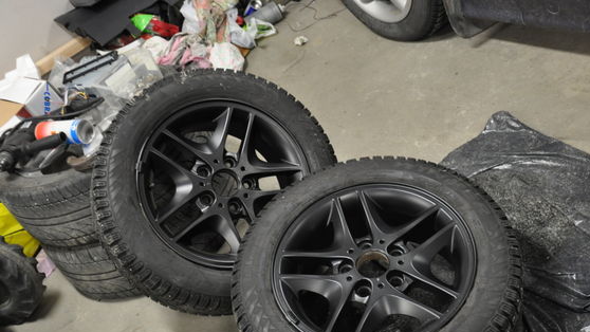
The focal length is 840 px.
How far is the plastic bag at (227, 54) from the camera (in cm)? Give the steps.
Edge pixels: (208, 59), (245, 59)
Physical span ≈ 15.0 cm
Apparent span = 245 - 208 = 37 px
Distance from the camera = focal length · physical span / apparent span = 840 · 15.0 / 37 = 340.5 cm
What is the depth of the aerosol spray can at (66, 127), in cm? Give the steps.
Edge pixels: (34, 132), (95, 132)
Physical span ≈ 17.9 cm
Apparent span = 95 - 34 = 61 px
Distance from the camera = focal length · physical span / apparent span = 840 · 17.9 / 61 = 246.5 cm
